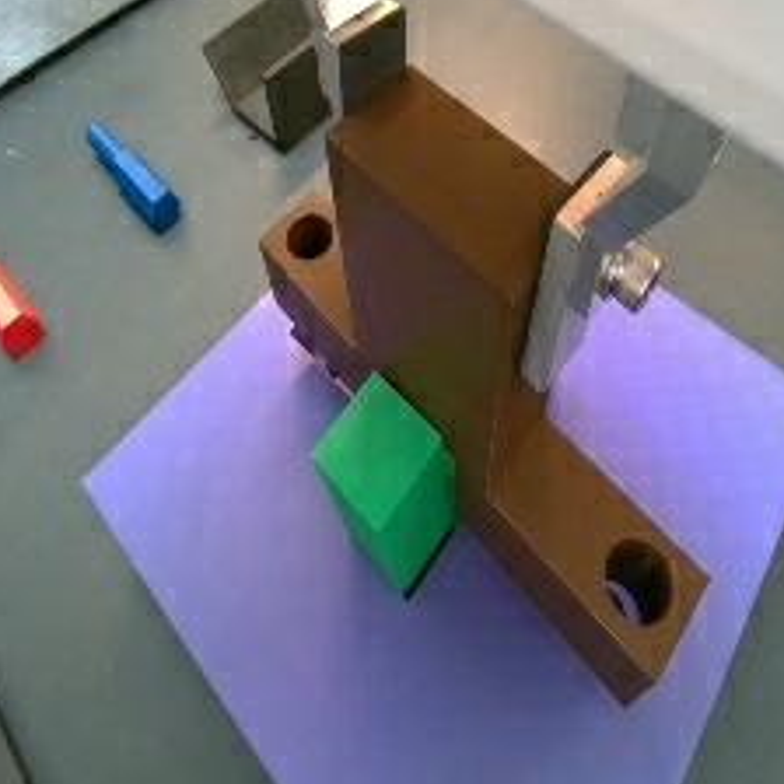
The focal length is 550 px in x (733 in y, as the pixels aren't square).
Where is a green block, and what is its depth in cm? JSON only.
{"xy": [386, 470], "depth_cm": 16.8}
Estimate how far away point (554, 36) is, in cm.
45.8
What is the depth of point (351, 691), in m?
0.191
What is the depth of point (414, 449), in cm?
17.1
